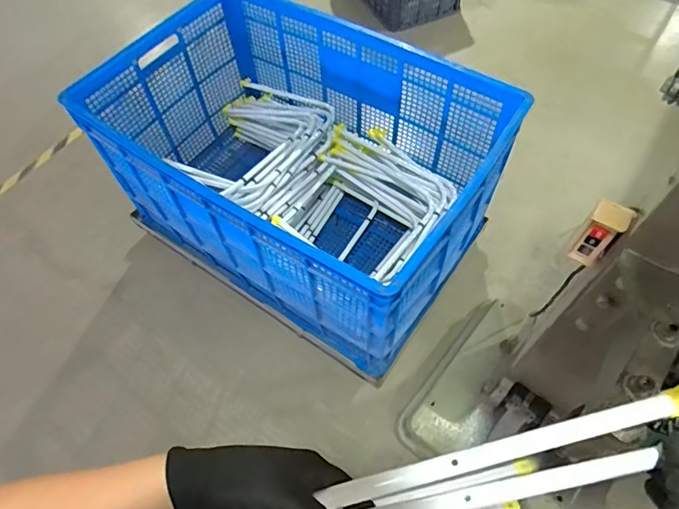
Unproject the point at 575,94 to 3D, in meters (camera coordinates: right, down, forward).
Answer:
(1.054, -0.713, 2.073)

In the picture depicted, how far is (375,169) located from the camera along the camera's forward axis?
1.532 metres

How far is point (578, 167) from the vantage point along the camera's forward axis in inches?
77.94

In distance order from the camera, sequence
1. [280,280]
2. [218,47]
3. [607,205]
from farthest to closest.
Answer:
[218,47] → [280,280] → [607,205]

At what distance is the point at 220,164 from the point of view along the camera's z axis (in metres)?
1.806

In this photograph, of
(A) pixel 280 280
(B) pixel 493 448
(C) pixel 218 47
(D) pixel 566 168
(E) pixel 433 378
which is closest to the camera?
(B) pixel 493 448

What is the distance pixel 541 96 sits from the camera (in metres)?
2.174

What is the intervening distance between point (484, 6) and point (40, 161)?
86.82 inches

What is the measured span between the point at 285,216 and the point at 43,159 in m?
1.130

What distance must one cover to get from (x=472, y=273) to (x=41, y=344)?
1.499 meters

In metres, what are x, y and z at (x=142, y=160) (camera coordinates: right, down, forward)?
(-0.511, -0.243, 1.204)

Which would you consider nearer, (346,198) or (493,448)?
(493,448)

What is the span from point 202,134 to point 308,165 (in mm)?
452

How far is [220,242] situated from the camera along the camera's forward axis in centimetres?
123.4

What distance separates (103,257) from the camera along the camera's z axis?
5.561 ft

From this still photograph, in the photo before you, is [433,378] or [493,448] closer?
[493,448]

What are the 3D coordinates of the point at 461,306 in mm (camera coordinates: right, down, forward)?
(398, 171, 1512)

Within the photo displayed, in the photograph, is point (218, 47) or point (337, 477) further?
point (218, 47)

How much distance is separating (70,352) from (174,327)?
416 mm

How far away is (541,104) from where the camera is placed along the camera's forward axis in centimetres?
216.6

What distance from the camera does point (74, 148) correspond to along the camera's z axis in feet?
6.197

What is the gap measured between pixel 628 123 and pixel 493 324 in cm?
114.4

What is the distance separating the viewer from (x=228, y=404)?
1.411 meters
